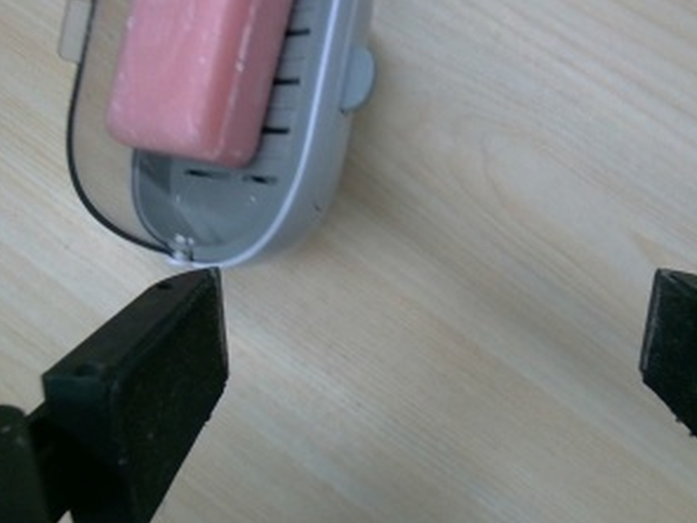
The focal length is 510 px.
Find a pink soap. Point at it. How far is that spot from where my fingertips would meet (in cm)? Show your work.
Where the fingertips would meet: pixel (430, 291), depth ≈ 11.2 cm
Pink soap: pixel (201, 45), depth ≈ 15.4 cm
Forward = object depth - fingertip depth = 15.4 - 11.2 = 4.2 cm
Right of the fingertips ≈ -6.6 cm
Down from the fingertips ≈ -7.2 cm
Straight-line distance = sqrt(forward^2 + right^2 + down^2) = sqrt(4.2^2 + (-6.6)^2 + (-7.2)^2) = 10.6 cm
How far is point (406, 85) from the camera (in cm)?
20.5
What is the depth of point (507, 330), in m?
0.201
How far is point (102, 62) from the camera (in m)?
0.170
